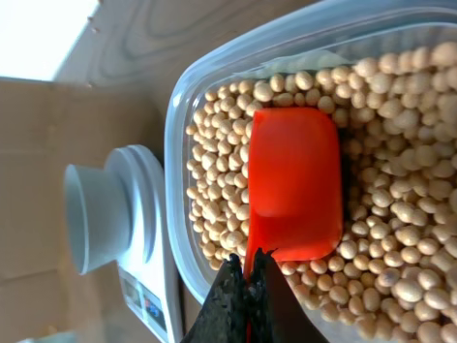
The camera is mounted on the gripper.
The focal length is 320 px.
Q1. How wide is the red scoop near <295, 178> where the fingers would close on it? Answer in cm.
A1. Roughly 3.2cm

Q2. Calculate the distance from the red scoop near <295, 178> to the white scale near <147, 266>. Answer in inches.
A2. Roughly 11.1in

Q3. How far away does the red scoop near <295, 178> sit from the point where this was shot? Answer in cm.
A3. Roughly 10.8cm

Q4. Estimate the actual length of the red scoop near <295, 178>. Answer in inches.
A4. Roughly 2.2in

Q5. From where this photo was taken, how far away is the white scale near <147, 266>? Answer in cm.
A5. Roughly 34.2cm

